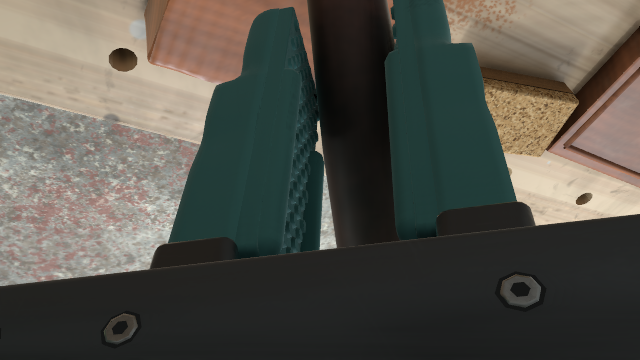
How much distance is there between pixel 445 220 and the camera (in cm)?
8.1

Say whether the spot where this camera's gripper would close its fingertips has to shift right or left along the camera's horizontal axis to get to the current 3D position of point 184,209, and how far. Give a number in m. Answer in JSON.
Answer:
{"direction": "left", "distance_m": 0.029}

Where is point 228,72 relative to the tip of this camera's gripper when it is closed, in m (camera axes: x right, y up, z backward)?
(-0.063, 0.032, -0.215)

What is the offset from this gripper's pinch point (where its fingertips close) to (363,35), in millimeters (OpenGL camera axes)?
(2, 1, 9)

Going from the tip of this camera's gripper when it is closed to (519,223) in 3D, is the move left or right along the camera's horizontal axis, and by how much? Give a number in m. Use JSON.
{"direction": "right", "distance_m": 0.017}

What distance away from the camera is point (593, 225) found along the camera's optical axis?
0.07 m

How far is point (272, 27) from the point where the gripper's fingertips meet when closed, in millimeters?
24

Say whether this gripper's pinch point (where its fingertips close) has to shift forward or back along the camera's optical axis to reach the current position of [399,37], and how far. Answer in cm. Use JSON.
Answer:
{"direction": "back", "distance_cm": 2.8}

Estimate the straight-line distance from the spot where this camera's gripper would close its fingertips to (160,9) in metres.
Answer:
0.23

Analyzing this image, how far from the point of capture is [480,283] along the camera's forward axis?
6.2 centimetres

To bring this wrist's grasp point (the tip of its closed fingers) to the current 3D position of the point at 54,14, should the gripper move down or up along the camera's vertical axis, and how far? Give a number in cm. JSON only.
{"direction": "up", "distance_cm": 7.0}

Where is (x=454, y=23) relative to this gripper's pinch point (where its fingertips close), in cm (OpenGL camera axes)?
(9.1, 8.3, -30.0)

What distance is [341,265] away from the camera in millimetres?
68

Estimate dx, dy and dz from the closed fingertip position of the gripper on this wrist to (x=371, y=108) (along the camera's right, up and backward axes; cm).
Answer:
(0.4, -1.6, 0.9)

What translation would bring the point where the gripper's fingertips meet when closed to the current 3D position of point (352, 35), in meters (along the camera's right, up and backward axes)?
(-0.001, 0.001, 0.009)

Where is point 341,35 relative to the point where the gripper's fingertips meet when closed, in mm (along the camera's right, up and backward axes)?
(-3, 1, 9)

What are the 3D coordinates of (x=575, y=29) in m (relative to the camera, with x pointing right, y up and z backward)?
(0.201, 0.118, -0.480)

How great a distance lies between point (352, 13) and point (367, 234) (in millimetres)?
51
